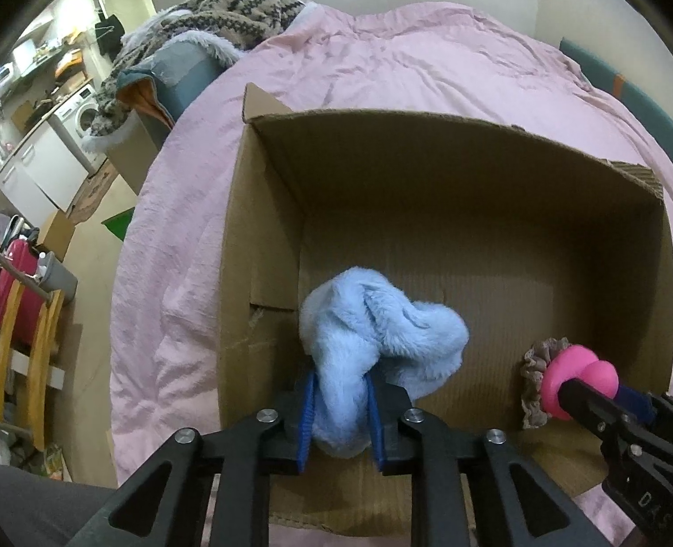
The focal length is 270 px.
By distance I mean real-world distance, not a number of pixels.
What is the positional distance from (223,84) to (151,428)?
0.491 metres

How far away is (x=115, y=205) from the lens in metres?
1.130

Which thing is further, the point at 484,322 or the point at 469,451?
the point at 484,322

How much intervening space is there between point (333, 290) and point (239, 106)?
373 mm

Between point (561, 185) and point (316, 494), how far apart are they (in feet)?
0.736

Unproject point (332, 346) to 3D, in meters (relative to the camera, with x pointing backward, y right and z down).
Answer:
(-0.099, -0.001, 0.027)

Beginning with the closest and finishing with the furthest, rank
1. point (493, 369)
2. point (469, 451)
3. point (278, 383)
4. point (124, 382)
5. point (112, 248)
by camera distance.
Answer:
1. point (469, 451)
2. point (278, 383)
3. point (493, 369)
4. point (124, 382)
5. point (112, 248)

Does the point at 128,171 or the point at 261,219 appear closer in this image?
the point at 261,219

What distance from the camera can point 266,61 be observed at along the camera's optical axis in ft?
1.415

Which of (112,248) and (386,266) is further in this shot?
(112,248)

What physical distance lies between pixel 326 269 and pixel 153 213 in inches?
8.40

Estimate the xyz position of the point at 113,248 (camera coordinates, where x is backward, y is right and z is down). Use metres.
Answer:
(-1.024, -1.112, -0.148)

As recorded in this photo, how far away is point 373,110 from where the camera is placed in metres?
0.099

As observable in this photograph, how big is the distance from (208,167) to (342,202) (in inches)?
7.92

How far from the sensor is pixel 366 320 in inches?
4.01

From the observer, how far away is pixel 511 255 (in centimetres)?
18.2

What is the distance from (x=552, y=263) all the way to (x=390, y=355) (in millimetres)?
179

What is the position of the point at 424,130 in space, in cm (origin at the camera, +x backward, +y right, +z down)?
(-10.6, 3.9, -6.4)

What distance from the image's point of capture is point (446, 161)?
12.7cm

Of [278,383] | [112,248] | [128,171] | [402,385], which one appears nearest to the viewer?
[402,385]

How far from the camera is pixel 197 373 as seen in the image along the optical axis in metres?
0.205

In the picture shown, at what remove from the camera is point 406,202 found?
18.4 centimetres

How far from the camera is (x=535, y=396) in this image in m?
0.150
